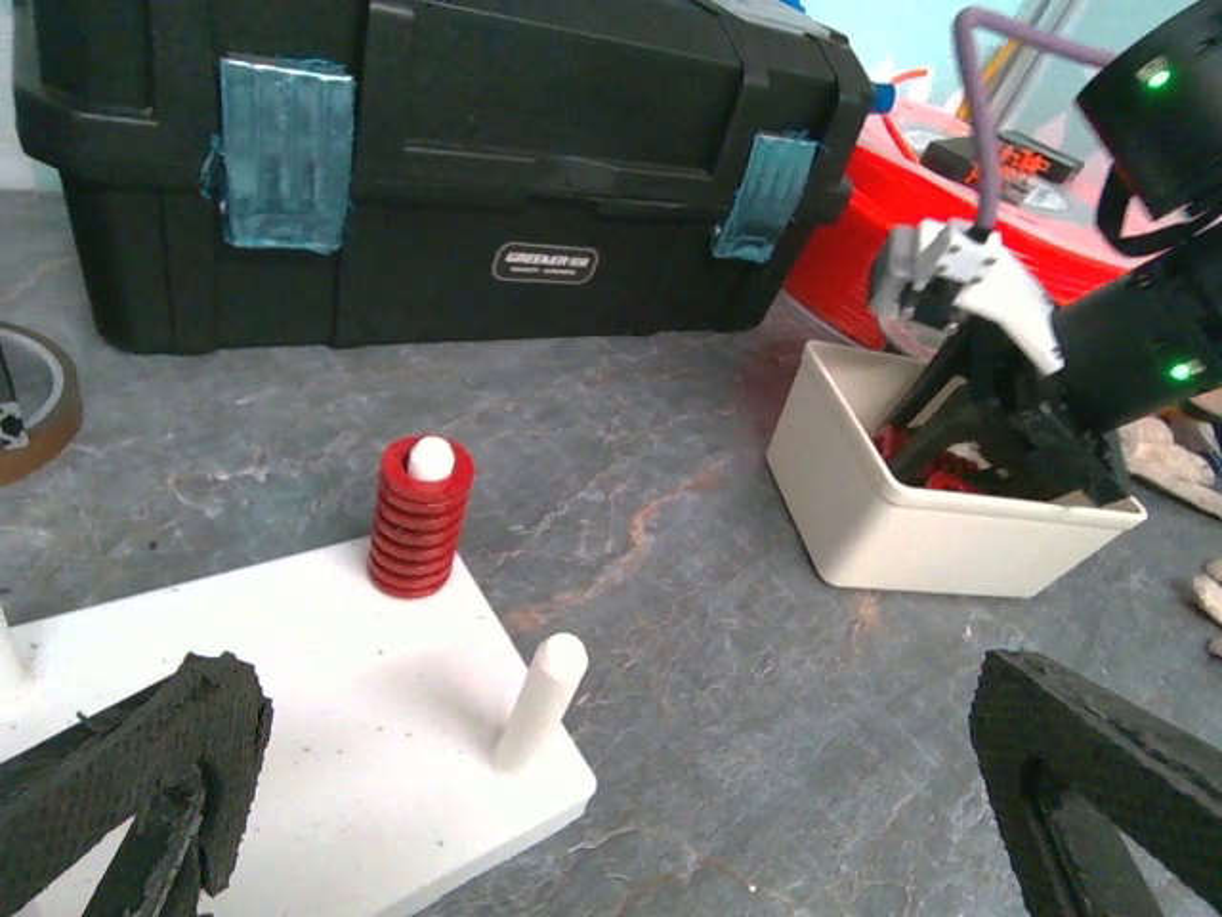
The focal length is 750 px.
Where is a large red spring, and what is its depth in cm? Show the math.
Position in the image: (426, 478)
Endpoints: (376, 511), (463, 522)
Span in pixels = sqrt((463 - 376)**2 + (522 - 511)**2) = 88 px
Physical span ~ 2.9 cm
Depth = focal length * physical span / span in pixels = 750 * 2.9 / 88 = 24.7 cm
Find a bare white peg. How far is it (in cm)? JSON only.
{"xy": [558, 667], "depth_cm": 19.4}
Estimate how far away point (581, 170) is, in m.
0.371
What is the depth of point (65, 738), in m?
0.074
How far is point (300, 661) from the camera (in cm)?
24.0
